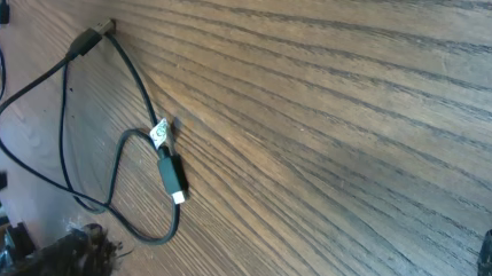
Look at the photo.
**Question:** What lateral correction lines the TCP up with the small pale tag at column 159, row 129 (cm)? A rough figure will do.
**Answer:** left 8 cm

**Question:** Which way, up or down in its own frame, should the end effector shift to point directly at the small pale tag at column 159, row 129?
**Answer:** down

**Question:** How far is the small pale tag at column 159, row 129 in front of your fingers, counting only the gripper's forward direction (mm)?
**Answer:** approximately 117 mm

